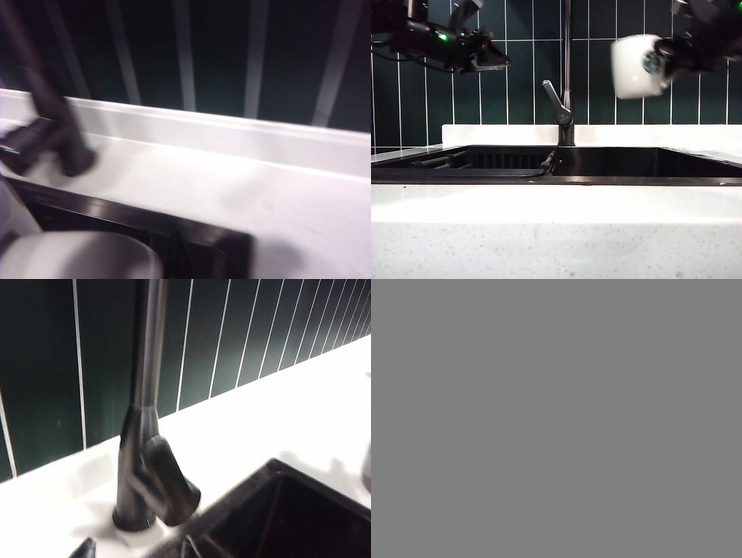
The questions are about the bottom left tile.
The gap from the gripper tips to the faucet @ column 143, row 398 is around 0.179 m.
